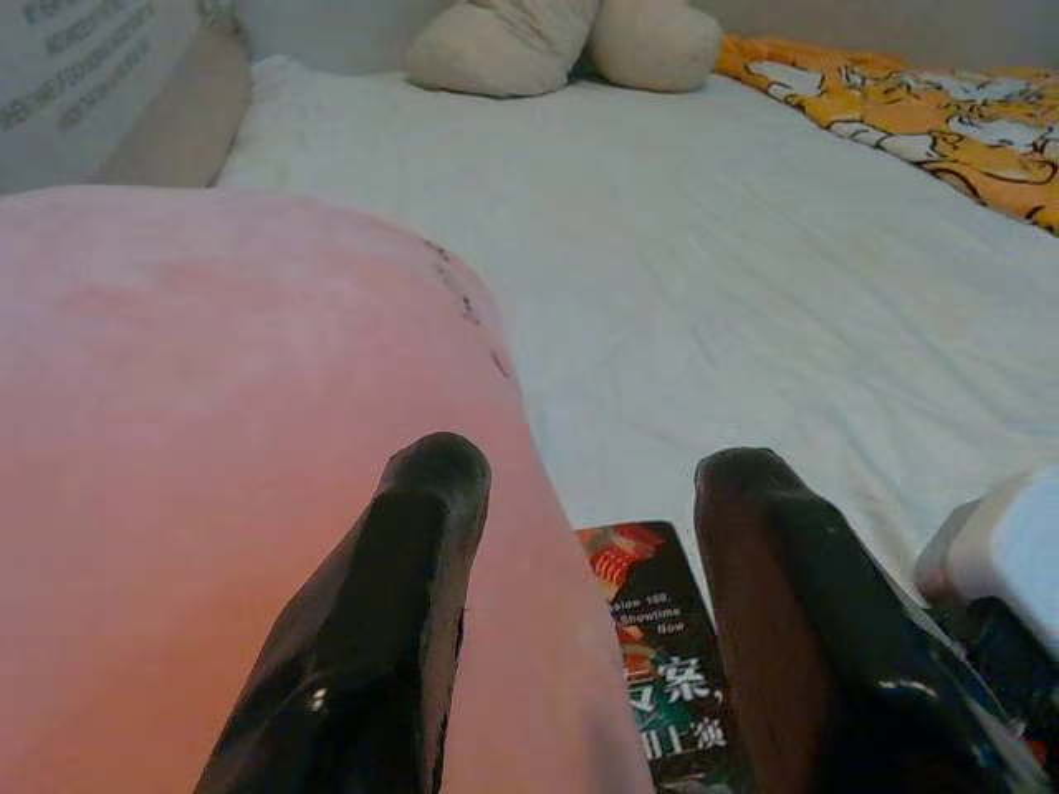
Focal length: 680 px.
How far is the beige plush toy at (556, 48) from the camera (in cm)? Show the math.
Physical span ≈ 44.6 cm
Endpoints: (411, 48), (718, 48)
Apparent span = 718 − 411 = 307 px
Depth = focal length × physical span ÷ apparent span = 680 × 44.6 ÷ 307 = 98.8 cm
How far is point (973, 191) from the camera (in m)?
0.738
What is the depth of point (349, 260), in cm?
22.5
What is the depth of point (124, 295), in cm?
17.1
